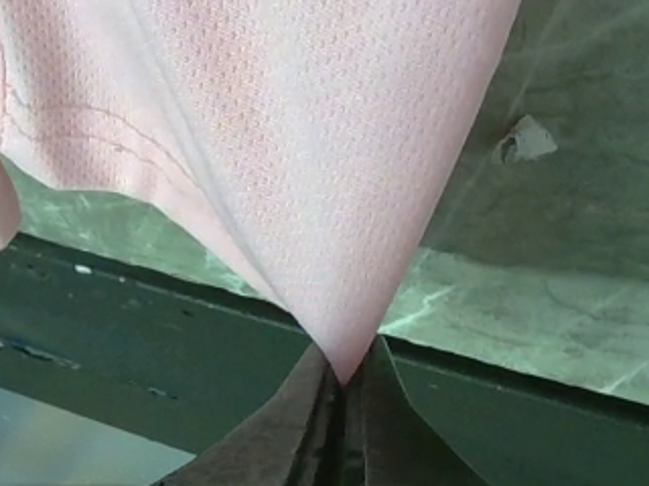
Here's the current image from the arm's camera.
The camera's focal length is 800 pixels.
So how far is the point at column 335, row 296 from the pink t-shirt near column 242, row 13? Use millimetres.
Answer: About 45 mm
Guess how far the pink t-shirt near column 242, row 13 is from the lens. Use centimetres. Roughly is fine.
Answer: About 10 cm
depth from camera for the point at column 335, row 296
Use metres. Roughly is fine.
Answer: About 0.12 m
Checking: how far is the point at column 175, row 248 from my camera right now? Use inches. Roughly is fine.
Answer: About 8 in
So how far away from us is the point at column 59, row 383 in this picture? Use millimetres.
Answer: About 309 mm
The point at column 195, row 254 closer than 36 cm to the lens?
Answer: Yes
